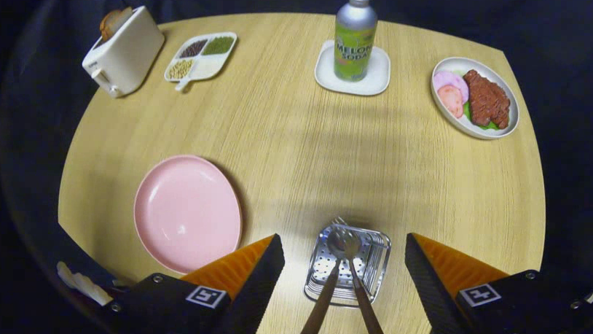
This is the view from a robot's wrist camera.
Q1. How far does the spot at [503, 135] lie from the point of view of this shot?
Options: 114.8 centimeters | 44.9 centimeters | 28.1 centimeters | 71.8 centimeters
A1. 28.1 centimeters

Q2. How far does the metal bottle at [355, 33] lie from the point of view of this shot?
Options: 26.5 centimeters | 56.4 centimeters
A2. 26.5 centimeters

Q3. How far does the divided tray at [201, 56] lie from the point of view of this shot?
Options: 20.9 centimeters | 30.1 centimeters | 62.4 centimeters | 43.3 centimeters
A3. 43.3 centimeters

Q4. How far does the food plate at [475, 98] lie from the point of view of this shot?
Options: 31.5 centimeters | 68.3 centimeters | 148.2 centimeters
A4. 31.5 centimeters

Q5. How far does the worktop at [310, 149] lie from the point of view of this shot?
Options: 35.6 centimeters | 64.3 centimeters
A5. 35.6 centimeters

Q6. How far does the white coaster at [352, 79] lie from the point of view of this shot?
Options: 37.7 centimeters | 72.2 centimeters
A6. 37.7 centimeters

